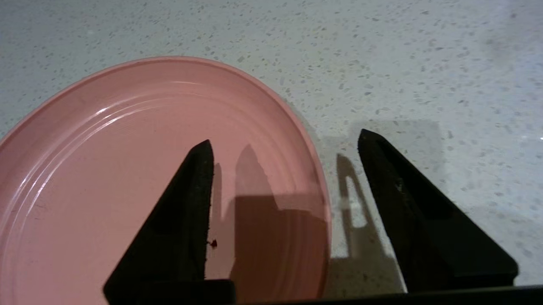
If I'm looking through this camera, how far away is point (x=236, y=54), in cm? 20.1 cm
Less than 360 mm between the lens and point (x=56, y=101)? yep
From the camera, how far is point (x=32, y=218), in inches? 6.9 in
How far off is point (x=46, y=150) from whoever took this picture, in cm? 18.3 cm
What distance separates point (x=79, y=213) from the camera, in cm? 17.2 cm
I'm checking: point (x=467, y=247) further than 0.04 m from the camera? yep
